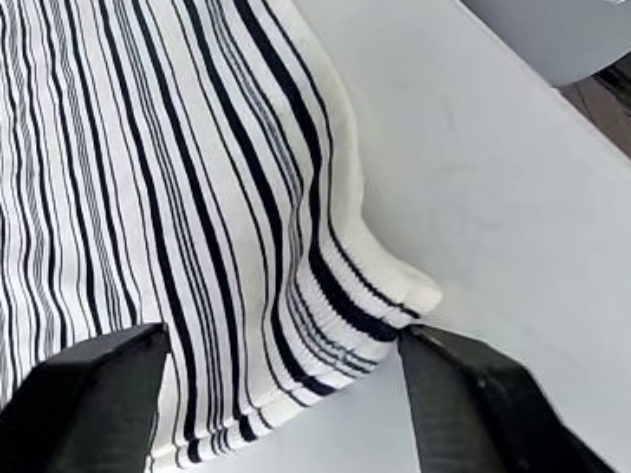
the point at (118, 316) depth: 6.5 in
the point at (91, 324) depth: 6.8 in
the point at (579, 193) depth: 4.0 in
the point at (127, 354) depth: 3.1 in
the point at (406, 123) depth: 4.9 in
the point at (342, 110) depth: 5.3 in
